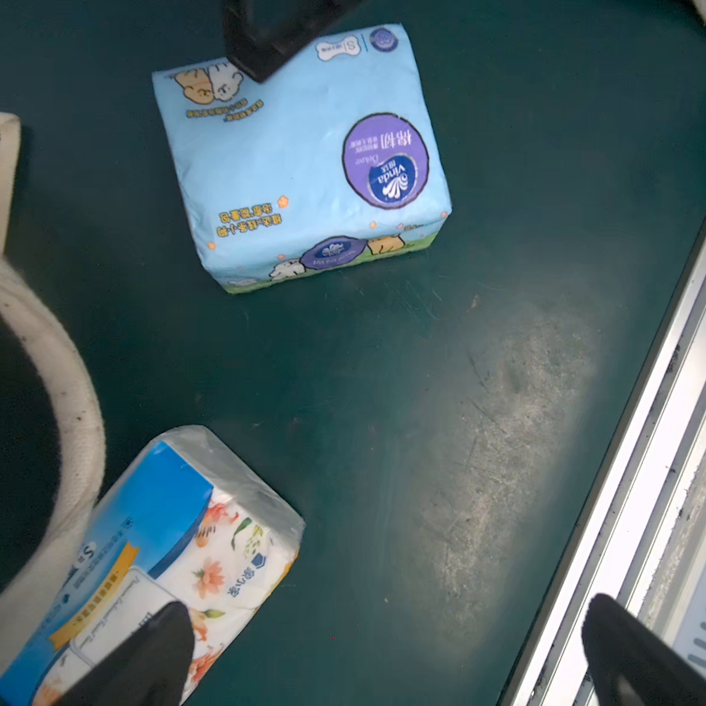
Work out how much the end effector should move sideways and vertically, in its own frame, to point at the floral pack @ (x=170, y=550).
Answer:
left: 9.6 cm, then down: 5.8 cm
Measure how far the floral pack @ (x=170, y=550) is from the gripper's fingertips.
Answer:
12.7 cm
